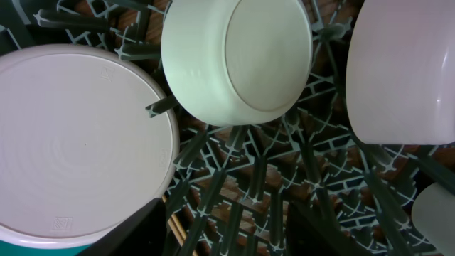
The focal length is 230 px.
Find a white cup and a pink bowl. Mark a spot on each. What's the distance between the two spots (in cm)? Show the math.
White cup: at (238, 57), depth ≈ 13.7 cm
Pink bowl: at (405, 71), depth ≈ 11.7 cm
Gap in the image plane ≈ 8.6 cm
Depth gap = 13.7 - 11.7 = 2.0 cm
Straight-line distance = sqrt(gap in the image plane^2 + depth gap^2) = sqrt(8.6^2 + 2.0^2) = 8.8 cm
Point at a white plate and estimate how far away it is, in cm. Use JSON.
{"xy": [78, 142], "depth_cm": 19.2}
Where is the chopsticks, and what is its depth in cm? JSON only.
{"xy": [174, 227], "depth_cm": 31.4}
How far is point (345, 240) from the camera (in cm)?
6.1
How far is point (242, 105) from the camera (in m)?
0.147
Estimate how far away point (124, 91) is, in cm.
21.2
